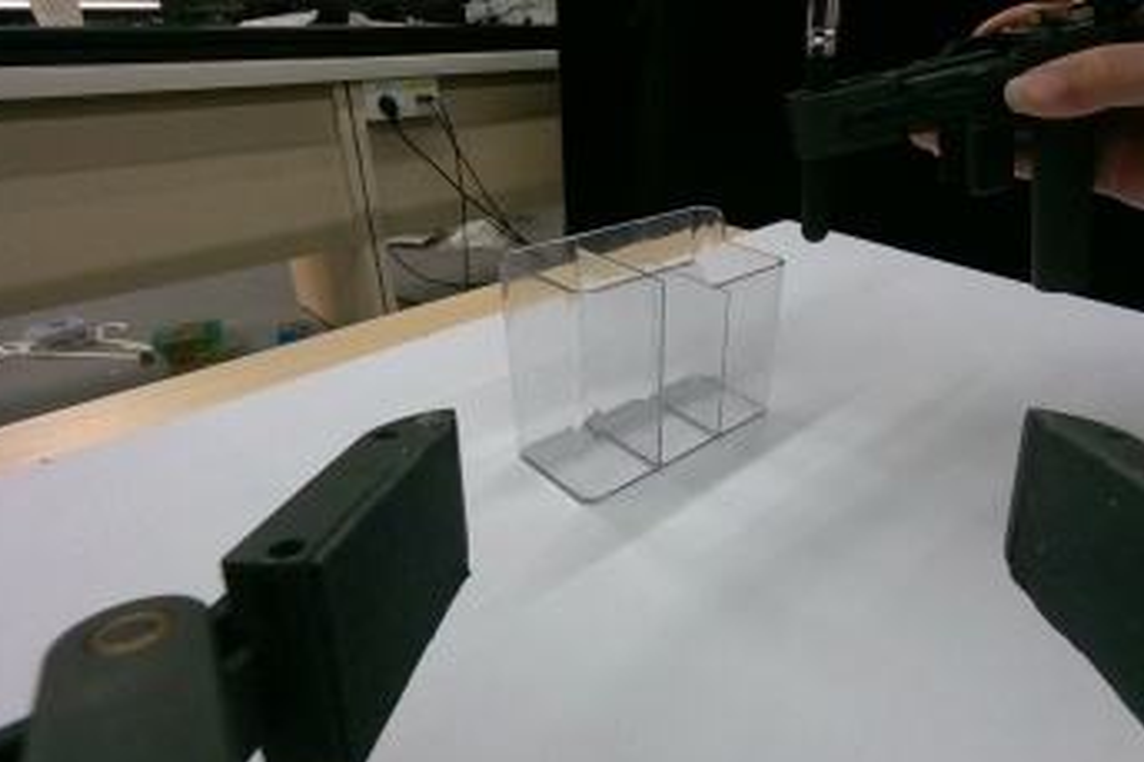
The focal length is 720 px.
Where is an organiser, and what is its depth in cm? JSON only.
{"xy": [640, 297], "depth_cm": 29.1}
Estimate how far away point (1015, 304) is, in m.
0.549
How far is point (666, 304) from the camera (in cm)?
30.3
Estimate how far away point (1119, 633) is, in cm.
8.2
